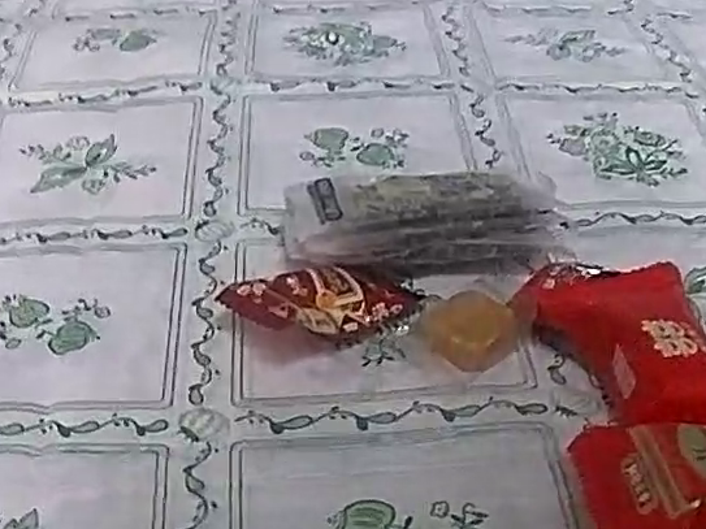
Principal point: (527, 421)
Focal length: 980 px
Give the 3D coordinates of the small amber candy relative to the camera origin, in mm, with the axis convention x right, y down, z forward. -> (-5, -10, 276)
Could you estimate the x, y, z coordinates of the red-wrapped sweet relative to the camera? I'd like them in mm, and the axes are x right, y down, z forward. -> (-47, -18, 266)
